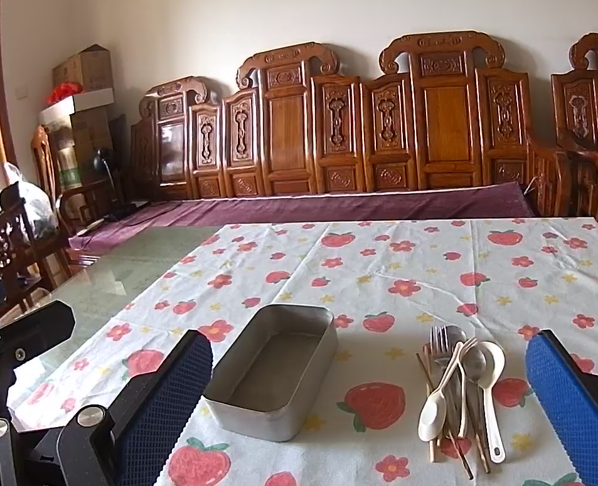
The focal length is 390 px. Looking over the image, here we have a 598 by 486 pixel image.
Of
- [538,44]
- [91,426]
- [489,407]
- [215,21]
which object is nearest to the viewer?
[91,426]

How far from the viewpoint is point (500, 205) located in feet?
3.834

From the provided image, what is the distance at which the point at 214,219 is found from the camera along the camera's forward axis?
5.175 ft

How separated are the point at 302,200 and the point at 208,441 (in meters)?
1.273

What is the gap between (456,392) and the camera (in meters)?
0.411

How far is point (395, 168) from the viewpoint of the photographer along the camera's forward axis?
152.8 centimetres

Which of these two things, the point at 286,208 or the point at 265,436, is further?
the point at 286,208

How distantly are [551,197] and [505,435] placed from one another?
33.45 inches

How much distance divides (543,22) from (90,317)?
1.817 metres

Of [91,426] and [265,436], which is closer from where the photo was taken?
[91,426]

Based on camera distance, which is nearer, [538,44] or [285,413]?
[285,413]

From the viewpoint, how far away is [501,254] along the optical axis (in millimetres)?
690

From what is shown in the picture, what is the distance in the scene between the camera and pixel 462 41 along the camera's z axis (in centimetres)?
128.6

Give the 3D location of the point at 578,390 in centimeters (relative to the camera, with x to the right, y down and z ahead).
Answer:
(6.7, 3.8, 7.2)

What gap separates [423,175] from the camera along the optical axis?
1.485 metres

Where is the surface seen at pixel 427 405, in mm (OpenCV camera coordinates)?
(137, 184, 387)

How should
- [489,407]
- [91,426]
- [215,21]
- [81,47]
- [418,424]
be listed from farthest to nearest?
[81,47] > [215,21] > [418,424] > [489,407] > [91,426]

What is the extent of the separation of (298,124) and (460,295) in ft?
4.155

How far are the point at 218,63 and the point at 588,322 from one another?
190.3cm

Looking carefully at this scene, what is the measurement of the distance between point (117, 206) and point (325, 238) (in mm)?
1543

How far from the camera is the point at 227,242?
3.348 ft

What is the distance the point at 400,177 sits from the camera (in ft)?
5.006

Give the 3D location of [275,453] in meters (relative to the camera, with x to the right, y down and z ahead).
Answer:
(-0.036, 0.237, 0.393)
